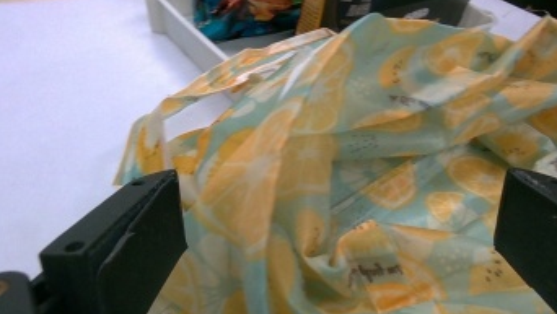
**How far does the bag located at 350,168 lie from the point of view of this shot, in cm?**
I'd say 21.1 centimeters.

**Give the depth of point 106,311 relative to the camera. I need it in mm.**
Approximately 64 millimeters.

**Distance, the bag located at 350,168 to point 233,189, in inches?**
Around 4.3 inches.

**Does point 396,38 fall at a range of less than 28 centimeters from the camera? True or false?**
True.

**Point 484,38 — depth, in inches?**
Roughly 8.2 inches.

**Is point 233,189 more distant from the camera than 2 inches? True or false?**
True.

